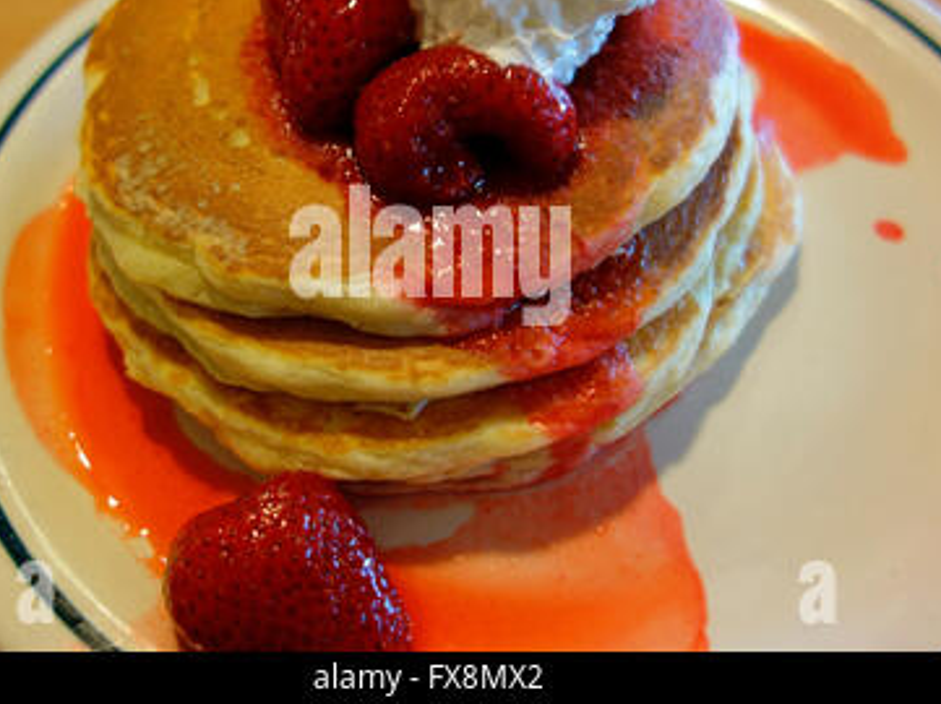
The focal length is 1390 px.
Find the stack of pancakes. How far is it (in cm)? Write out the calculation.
Location: (381, 348)
Opposite edges: (89, 212), (767, 280)
Apparent span = √((767 − 89)² + (280 − 212)²) = 681 px
True span ≈ 12.2 cm
Depth = focal length × true span ÷ apparent span = 1390 × 12.2 ÷ 681 = 24.9 cm
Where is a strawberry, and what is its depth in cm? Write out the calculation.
Location: (282, 574)
Opposite edges: (168, 564), (394, 590)
Apparent span = √((394 − 168)² + (590 − 564)²) = 227 px
True span ≈ 3.9 cm
Depth = focal length × true span ÷ apparent span = 1390 × 3.9 ÷ 227 = 23.9 cm
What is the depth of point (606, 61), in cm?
25.6
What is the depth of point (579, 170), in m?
0.24
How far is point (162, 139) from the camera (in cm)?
25.6
